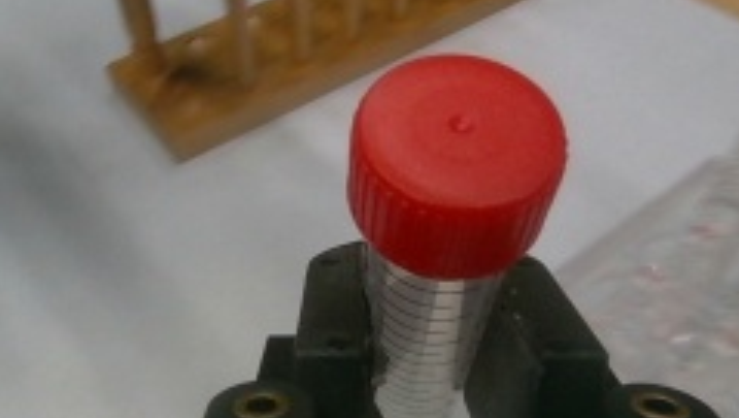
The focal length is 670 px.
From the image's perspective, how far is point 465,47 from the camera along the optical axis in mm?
365

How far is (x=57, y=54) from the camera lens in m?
0.353

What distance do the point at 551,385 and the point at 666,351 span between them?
0.360 feet

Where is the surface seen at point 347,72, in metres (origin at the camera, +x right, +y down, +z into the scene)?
(-0.011, -0.066, 0.335)

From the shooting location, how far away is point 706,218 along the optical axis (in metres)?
0.191

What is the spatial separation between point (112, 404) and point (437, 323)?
0.189 meters

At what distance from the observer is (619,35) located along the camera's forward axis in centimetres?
37.5

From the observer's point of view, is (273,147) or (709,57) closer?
(273,147)

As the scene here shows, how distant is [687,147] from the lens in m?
0.318

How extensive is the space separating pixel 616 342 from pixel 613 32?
25.6 cm

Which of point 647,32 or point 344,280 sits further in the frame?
point 647,32

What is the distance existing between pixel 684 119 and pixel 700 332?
19.1 centimetres

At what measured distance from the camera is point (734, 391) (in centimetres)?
15.9

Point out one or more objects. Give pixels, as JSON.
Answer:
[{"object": "red-capped clear tube", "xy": [446, 280]}]

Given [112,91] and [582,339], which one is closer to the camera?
[582,339]

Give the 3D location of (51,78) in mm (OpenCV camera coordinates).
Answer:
(-160, -65, 340)

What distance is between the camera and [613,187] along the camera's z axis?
300 millimetres

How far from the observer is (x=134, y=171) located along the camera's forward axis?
29.8 cm
